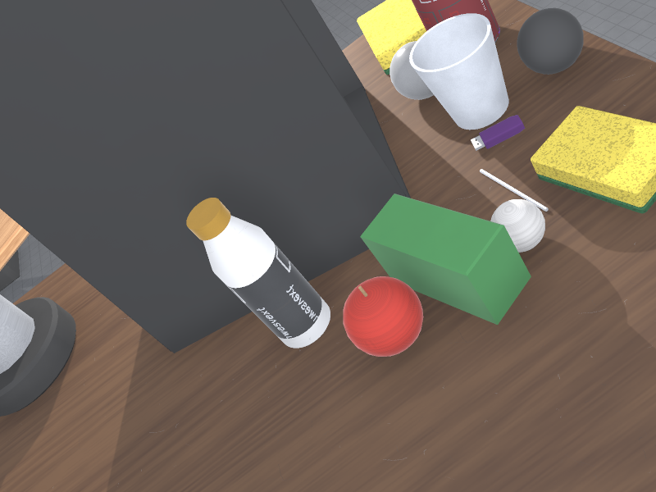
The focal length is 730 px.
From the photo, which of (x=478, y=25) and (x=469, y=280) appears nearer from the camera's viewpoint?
(x=469, y=280)

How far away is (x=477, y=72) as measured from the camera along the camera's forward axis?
0.620 meters

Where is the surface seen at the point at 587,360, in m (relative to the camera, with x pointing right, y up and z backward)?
(0.167, -0.074, -0.473)

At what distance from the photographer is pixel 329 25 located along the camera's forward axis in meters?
2.494

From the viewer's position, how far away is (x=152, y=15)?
477mm

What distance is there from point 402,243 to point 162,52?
21.3 centimetres

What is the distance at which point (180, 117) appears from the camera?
52.8 cm

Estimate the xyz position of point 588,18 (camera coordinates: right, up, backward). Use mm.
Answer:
(647, 566, -1822)

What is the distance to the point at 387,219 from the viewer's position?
0.557 metres

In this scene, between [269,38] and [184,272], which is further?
[184,272]

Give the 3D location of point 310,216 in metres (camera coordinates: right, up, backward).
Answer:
(-0.015, 0.024, -0.607)

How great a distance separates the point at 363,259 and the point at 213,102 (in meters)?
0.196

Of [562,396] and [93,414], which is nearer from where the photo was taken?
[562,396]

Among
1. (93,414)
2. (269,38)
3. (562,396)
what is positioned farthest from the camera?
(93,414)

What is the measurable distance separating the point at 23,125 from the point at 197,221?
0.137 m

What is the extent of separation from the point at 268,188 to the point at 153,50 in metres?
0.142

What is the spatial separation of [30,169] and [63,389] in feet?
0.945

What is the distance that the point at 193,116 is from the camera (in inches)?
20.83

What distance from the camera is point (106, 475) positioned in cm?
62.8

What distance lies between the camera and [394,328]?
1.698 ft

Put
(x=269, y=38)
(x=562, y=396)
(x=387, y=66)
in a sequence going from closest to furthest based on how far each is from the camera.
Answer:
(x=562, y=396), (x=269, y=38), (x=387, y=66)

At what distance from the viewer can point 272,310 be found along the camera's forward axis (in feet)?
1.877

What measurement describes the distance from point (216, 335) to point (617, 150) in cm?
37.4
